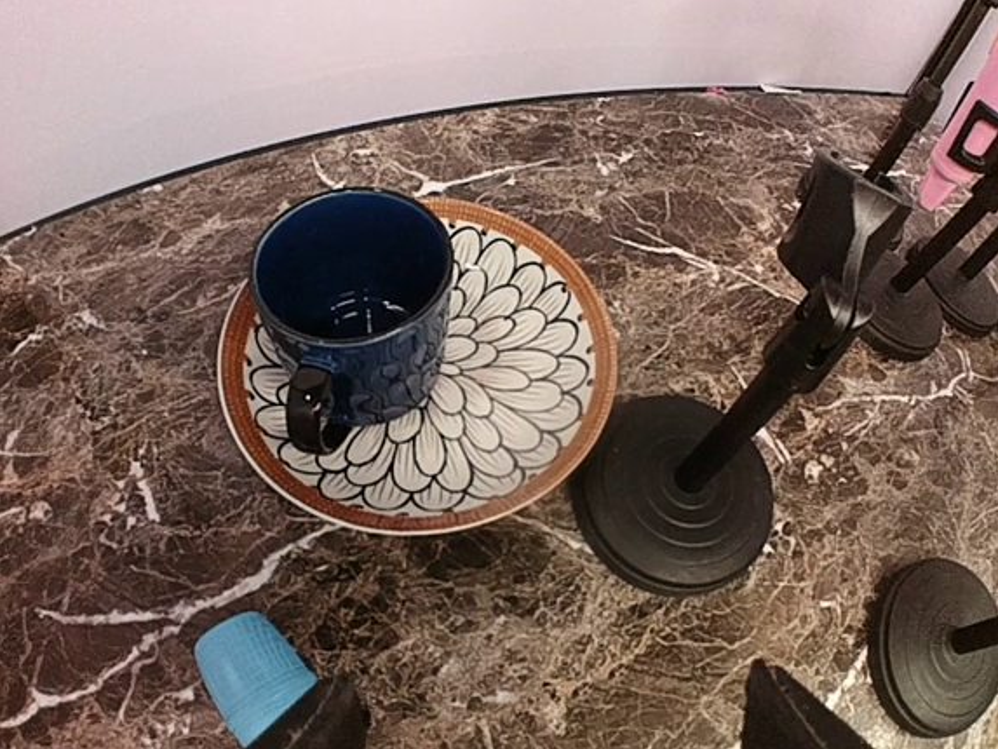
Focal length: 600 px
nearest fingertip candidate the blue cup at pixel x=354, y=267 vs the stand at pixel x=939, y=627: The blue cup
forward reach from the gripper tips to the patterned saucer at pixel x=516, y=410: 22.1cm
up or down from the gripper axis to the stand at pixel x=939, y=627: Down
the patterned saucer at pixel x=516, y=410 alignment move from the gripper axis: Left by 1.6cm, then down by 5.0cm
